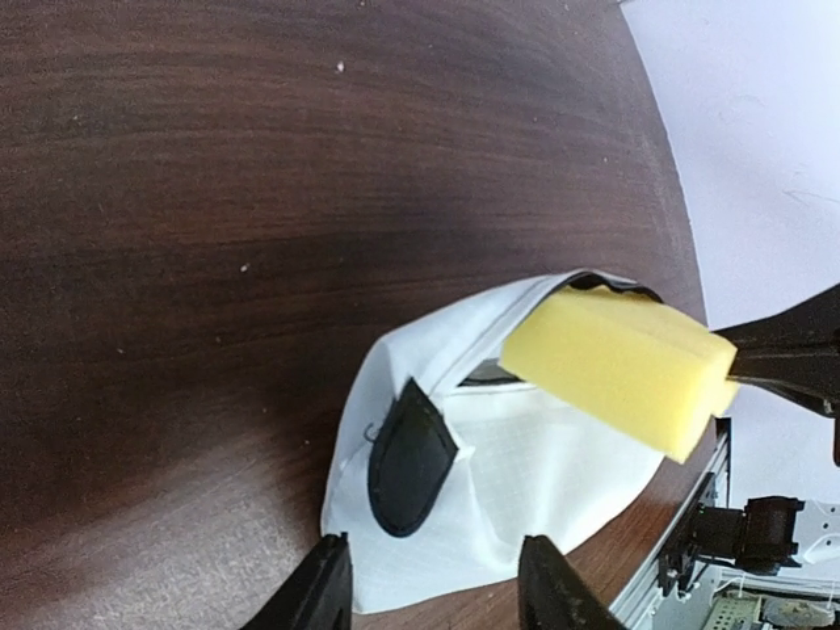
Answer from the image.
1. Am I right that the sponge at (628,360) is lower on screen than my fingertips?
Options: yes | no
no
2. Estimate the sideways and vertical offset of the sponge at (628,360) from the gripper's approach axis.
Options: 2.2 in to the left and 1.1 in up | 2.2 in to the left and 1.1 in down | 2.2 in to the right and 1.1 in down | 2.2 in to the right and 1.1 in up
2.2 in to the right and 1.1 in up
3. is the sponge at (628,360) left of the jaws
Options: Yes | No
No
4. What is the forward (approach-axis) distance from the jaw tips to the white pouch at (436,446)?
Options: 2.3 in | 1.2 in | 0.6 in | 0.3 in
1.2 in
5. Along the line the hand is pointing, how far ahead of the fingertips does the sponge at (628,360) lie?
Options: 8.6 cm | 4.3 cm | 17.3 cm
4.3 cm
